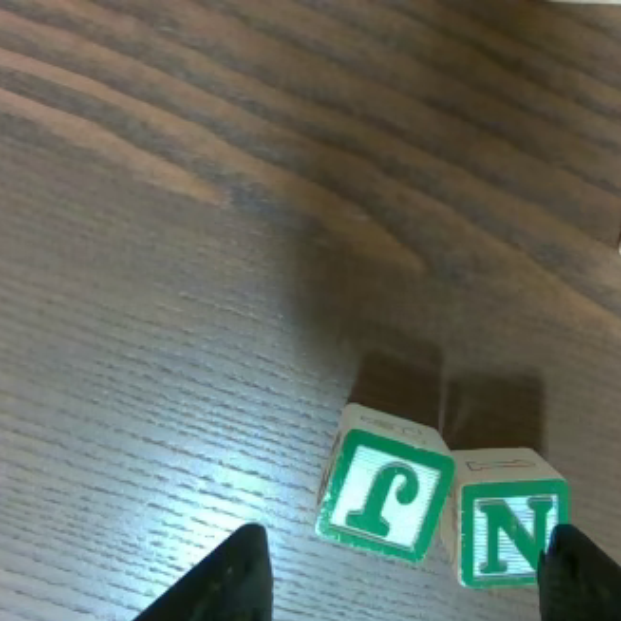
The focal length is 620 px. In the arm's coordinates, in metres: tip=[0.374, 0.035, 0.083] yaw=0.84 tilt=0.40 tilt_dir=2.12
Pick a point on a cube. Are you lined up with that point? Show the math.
Cube: at (386, 483)
Going straight down, the gripper lands at: (366, 458)
Offset right in the image ≈ 0.005 m
Offset up in the image ≈ -0.006 m
Image right, in the arm's axes = (cos(yaw), sin(yaw)) = (cos(0.84), sin(0.84)) = (0.667, 0.745)
Image up, in the arm's axes = (-sin(yaw), cos(yaw)) = (-0.745, 0.667)
Move = offset right × image right + offset up × image up = 0.005 × (0.667, 0.745) + (-0.006) × (-0.745, 0.667) = (0.008, 0.000) m
Goal = tip + move = (0.374, 0.035) + (0.008, 0.000) = (0.382, 0.035) m
Length of the move = √(0.008² + 0.000²) = 0.008 m
Lined up (within 0.02 m)? 0.008 < 0.02, so yes
